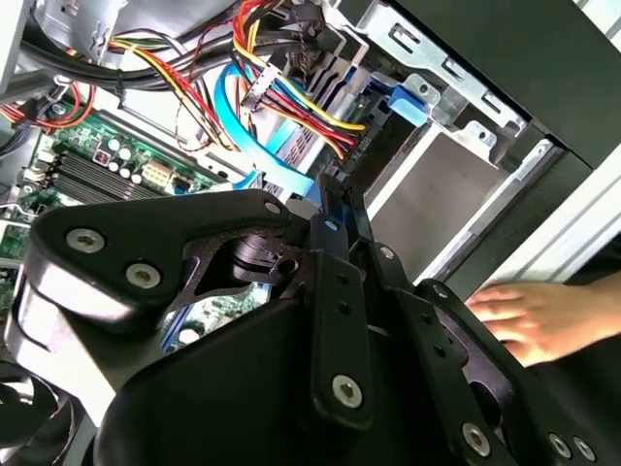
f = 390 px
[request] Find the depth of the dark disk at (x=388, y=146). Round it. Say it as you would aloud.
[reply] seventeen centimetres
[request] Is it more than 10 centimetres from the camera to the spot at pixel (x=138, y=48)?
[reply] yes
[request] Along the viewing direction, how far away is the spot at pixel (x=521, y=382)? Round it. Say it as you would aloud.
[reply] nine centimetres
